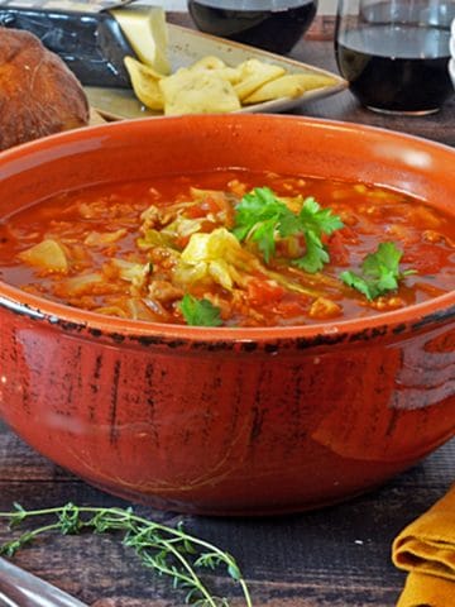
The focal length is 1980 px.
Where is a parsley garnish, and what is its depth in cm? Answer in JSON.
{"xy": [285, 224], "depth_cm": 83.1}
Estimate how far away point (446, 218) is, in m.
0.89
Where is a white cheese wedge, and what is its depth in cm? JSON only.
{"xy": [145, 34], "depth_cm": 123.0}
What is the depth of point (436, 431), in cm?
79.6
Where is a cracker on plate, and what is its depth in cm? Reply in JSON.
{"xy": [197, 92], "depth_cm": 116.5}
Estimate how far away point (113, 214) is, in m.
0.88
